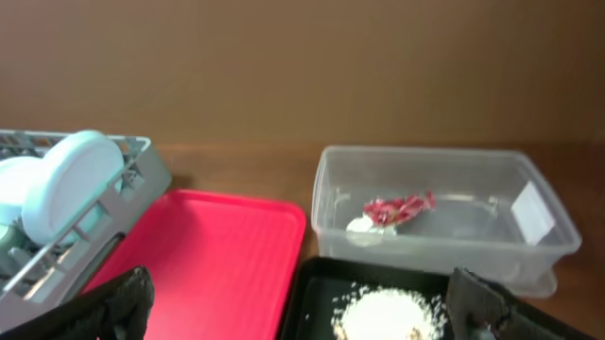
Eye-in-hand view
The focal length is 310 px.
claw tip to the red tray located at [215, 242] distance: 44.9 centimetres.
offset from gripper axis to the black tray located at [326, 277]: Right by 3.7 centimetres; down by 25.7 centimetres.
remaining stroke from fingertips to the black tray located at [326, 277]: 26.9 centimetres.
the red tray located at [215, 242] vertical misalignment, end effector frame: Down by 25.2 centimetres.
